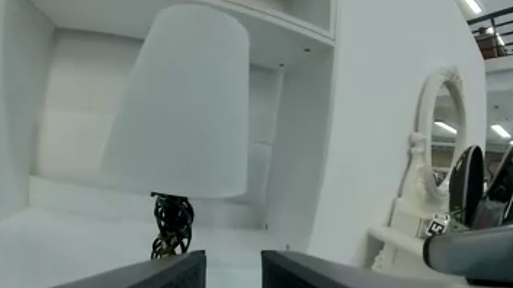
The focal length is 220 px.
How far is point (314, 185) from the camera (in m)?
0.46
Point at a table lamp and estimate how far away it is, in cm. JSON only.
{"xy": [175, 104], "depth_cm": 17.5}
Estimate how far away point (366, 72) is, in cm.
76.7
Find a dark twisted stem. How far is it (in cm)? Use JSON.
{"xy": [172, 224], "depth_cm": 23.4}
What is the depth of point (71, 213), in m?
0.53
